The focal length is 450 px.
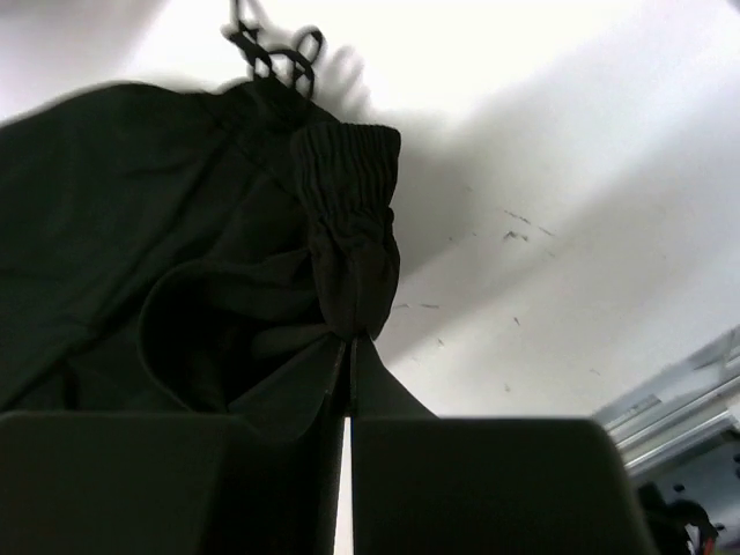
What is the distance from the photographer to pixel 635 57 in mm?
226

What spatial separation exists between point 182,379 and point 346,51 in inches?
7.87

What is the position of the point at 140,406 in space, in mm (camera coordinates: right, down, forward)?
(-172, 91, 336)

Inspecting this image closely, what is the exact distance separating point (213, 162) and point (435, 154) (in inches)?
5.41

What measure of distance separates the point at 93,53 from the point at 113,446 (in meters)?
0.342

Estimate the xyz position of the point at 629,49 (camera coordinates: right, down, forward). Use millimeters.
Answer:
(130, -118, 225)

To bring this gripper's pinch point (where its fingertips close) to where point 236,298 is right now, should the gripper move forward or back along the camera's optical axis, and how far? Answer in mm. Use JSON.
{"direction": "forward", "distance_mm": 83}

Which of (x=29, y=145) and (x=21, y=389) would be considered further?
(x=21, y=389)

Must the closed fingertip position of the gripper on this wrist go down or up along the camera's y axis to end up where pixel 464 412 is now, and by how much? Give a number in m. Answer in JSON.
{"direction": "down", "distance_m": 0.073}

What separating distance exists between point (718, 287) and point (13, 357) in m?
0.482

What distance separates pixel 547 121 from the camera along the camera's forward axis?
244 millimetres

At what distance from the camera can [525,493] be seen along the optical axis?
30mm

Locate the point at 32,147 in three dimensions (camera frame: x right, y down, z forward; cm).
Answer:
(-22.8, -9.3, 30.2)

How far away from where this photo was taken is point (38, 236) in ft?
1.050

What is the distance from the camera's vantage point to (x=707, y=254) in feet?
0.815

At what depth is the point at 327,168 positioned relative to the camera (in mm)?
150

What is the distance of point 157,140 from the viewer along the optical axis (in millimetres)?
282

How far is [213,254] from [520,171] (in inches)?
7.54

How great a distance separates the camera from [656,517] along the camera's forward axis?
294 millimetres

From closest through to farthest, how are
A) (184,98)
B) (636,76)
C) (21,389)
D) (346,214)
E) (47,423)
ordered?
1. (47,423)
2. (346,214)
3. (636,76)
4. (184,98)
5. (21,389)

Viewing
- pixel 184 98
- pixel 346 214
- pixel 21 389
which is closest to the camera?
pixel 346 214

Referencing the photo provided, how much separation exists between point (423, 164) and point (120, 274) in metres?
0.218

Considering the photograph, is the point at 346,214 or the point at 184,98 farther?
the point at 184,98

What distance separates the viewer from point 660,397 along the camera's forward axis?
296 millimetres

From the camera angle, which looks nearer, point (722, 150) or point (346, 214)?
point (346, 214)

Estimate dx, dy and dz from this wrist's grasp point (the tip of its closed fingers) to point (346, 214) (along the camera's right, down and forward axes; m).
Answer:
(-0.002, -0.039, -0.001)

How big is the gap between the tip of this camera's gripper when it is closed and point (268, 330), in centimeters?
9.6
